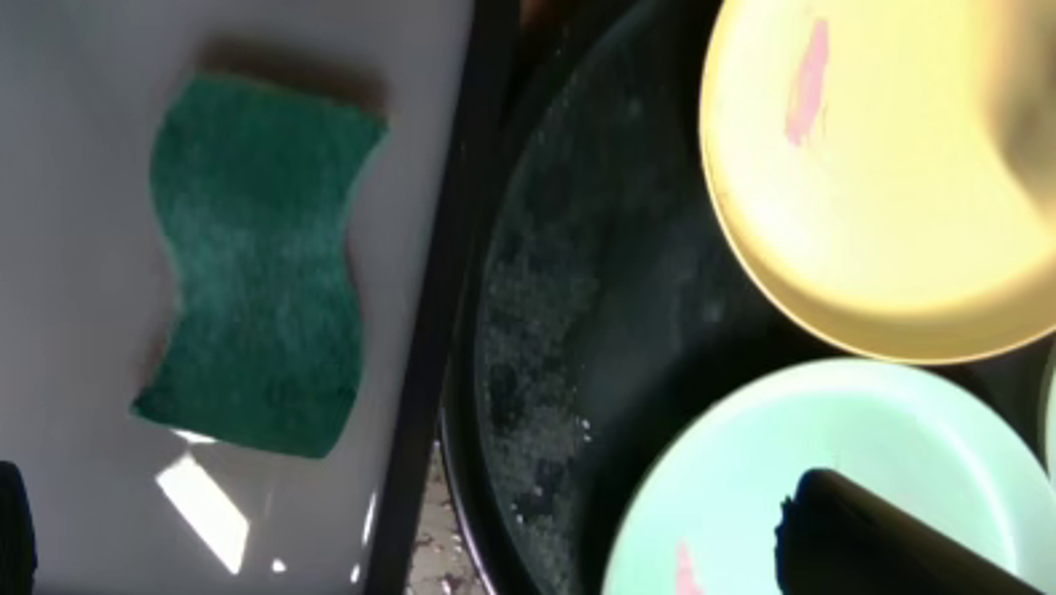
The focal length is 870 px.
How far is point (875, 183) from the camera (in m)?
0.316
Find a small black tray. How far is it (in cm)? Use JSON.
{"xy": [620, 320], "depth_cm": 31.5}
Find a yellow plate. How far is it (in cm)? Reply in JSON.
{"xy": [958, 92], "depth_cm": 31.5}
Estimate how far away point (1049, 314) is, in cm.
31.4
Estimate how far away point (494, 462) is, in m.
0.311
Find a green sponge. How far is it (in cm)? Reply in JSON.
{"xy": [261, 148], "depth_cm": 26.7}
